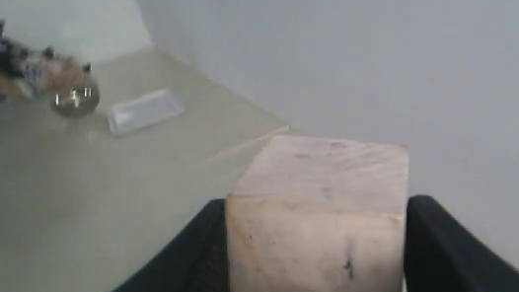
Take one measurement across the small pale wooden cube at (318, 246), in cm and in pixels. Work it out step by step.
Real span ≈ 3.7 cm
Edge pixels: (228, 241), (403, 251)
Span in pixels = √((403 − 228)² + (251 − 241)²) = 175 px
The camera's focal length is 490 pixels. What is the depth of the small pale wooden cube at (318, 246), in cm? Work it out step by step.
Depth = focal length × real span / span in pixels = 490 × 3.7 / 175 = 10.4 cm
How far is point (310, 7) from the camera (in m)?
0.733
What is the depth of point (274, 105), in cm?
101.4
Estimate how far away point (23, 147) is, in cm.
116.4
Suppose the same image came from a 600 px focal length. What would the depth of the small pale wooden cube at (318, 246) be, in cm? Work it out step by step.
Depth = focal length × real span / span in pixels = 600 × 3.7 / 175 = 12.7 cm
